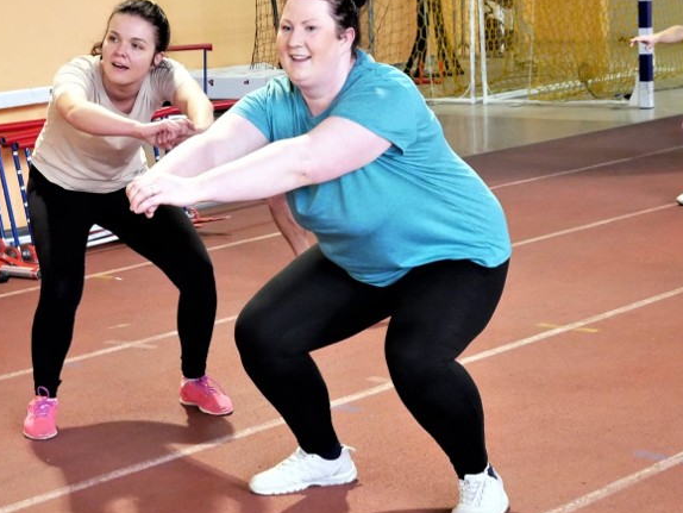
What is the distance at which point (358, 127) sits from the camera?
333 centimetres

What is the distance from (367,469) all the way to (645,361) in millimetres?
1478

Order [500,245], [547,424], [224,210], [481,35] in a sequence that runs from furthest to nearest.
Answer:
[481,35], [224,210], [547,424], [500,245]

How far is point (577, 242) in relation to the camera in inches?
287

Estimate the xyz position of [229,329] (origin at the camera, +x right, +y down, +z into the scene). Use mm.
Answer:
(-501, 323, 5843)

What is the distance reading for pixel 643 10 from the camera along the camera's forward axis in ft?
38.6

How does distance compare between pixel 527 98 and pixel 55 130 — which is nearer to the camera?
pixel 55 130

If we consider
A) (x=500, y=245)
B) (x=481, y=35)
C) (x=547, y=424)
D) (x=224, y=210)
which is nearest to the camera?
(x=500, y=245)

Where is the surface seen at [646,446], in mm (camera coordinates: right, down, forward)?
(955, 596, 4149)

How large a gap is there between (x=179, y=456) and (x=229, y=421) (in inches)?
14.0

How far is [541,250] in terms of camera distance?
7.13 m

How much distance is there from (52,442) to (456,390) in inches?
66.3

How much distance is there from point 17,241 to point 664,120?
6.43 metres

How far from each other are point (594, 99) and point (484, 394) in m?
9.29

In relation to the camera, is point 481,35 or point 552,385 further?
point 481,35

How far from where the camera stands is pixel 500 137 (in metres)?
11.4

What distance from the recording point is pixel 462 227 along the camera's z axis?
353 cm

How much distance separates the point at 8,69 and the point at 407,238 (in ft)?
16.6

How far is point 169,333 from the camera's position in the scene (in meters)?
5.80

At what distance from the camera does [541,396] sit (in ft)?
15.4

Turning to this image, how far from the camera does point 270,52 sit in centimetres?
1378

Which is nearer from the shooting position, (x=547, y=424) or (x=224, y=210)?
(x=547, y=424)

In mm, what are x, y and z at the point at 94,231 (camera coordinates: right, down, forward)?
(-1509, -153, 7983)
